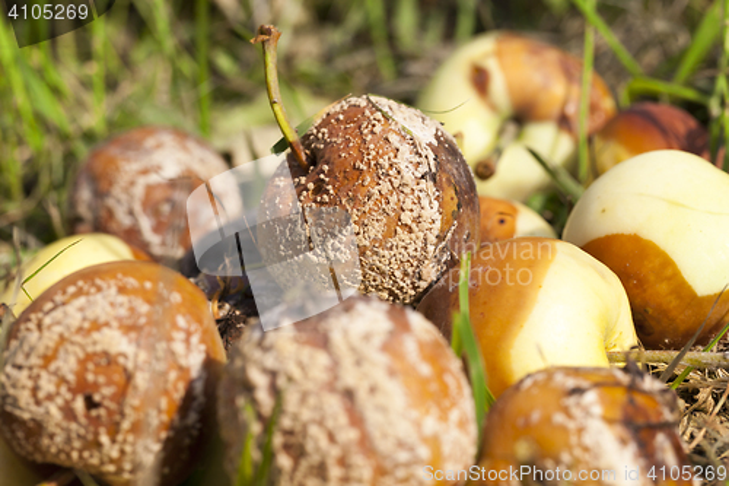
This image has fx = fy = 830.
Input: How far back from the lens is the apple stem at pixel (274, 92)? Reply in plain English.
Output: In this image, the depth of the apple stem at pixel (274, 92) is roughly 24.6 cm.
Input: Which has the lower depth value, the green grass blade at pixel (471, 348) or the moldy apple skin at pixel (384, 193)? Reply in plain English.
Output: Weighing the green grass blade at pixel (471, 348) against the moldy apple skin at pixel (384, 193) for camera distance, the nearer is the green grass blade.
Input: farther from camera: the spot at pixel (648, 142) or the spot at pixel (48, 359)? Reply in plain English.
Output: Of the spot at pixel (648, 142) and the spot at pixel (48, 359), the one with the larger depth is the spot at pixel (648, 142).
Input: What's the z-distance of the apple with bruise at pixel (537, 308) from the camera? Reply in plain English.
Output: The depth of the apple with bruise at pixel (537, 308) is 23.1 cm.
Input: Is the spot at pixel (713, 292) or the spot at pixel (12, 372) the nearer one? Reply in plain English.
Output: Of the spot at pixel (713, 292) and the spot at pixel (12, 372), the one in front from the camera's view is the spot at pixel (12, 372).
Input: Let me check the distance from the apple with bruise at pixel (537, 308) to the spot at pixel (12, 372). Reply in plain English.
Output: The real-world distance between the apple with bruise at pixel (537, 308) and the spot at pixel (12, 372) is approximately 13.8 cm.
